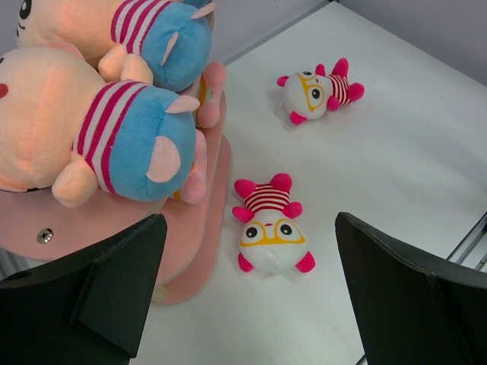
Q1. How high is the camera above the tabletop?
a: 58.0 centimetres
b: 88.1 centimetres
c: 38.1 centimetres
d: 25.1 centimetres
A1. a: 58.0 centimetres

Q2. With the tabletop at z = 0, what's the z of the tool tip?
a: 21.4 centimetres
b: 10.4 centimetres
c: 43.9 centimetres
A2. c: 43.9 centimetres

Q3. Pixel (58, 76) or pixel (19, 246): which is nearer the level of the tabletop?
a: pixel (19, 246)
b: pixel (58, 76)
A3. a: pixel (19, 246)

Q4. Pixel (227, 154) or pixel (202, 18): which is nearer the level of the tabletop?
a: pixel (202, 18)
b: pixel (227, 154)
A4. b: pixel (227, 154)

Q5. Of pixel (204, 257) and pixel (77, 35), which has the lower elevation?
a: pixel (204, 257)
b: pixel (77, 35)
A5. a: pixel (204, 257)

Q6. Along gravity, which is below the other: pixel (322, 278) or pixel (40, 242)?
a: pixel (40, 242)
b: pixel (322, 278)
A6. b: pixel (322, 278)

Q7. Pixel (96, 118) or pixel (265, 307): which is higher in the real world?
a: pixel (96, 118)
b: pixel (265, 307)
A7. a: pixel (96, 118)

